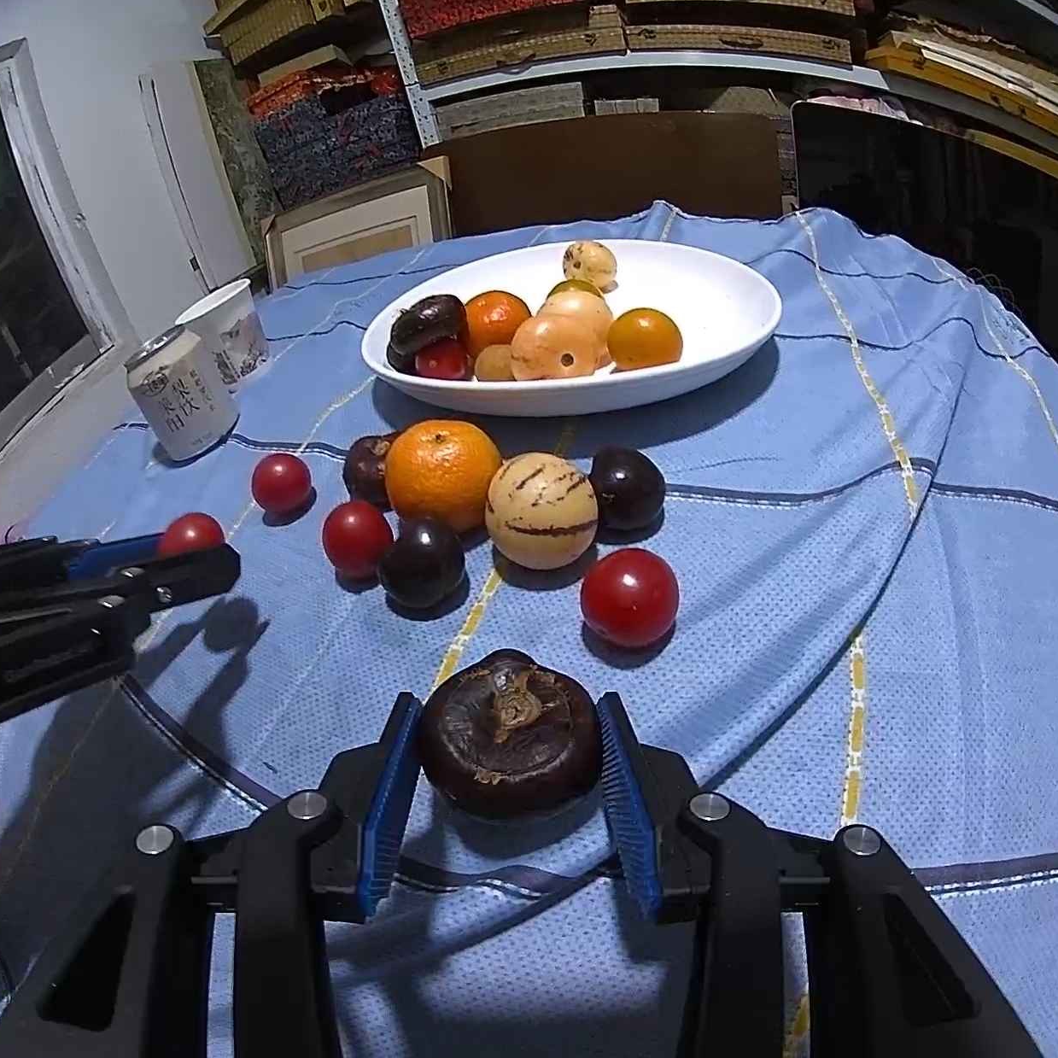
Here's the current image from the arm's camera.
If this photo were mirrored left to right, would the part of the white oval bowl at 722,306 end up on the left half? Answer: yes
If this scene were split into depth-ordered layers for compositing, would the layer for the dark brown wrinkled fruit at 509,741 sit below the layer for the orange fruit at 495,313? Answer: no
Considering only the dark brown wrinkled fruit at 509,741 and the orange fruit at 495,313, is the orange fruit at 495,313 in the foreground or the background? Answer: the background
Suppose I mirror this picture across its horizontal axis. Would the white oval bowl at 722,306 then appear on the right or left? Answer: right
